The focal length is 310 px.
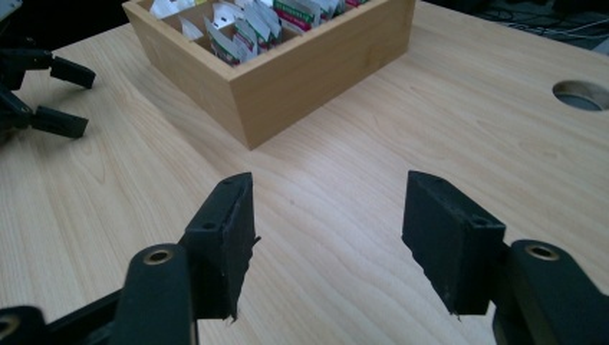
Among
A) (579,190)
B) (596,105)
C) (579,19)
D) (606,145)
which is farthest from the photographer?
(579,19)

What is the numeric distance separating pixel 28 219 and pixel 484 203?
1.190ft

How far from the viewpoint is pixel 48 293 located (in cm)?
21.2

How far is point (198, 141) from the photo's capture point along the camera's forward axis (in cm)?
30.0

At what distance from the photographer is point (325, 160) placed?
0.270 meters

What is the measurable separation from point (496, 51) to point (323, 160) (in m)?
0.256

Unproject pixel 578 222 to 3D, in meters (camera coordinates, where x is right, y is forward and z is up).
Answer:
(0.189, 0.214, -0.034)

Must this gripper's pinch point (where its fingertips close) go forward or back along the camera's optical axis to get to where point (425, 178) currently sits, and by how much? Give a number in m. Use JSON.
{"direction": "back", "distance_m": 0.021}

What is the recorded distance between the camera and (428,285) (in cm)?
19.5

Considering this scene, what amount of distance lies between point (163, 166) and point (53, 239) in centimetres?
9.8

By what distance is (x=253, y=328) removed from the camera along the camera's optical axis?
0.614ft

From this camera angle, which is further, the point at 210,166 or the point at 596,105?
the point at 596,105

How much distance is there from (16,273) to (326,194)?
9.20 inches

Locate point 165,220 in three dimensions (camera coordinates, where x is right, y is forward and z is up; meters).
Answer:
(-0.108, 0.243, -0.038)

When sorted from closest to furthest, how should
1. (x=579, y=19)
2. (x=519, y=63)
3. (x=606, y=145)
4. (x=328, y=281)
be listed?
1. (x=328, y=281)
2. (x=606, y=145)
3. (x=519, y=63)
4. (x=579, y=19)

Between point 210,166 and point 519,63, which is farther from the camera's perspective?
point 519,63

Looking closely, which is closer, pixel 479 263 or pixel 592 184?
pixel 479 263

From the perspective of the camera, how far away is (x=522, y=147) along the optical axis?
0.261 meters

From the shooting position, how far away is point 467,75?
1.090 feet

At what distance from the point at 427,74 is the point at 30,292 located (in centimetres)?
39.6

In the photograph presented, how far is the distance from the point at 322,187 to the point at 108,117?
25.6 cm

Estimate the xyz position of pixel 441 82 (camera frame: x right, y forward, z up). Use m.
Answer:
(0.145, 0.328, 0.094)

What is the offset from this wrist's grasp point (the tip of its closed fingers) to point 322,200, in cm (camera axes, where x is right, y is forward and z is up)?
(0.6, 13.1, -1.5)

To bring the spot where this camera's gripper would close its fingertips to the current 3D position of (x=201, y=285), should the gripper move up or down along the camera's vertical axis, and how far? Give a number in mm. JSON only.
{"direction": "down", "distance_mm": 19}

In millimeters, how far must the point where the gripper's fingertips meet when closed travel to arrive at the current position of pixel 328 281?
110

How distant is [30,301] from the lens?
21.1cm

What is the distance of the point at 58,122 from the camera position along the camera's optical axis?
296 millimetres
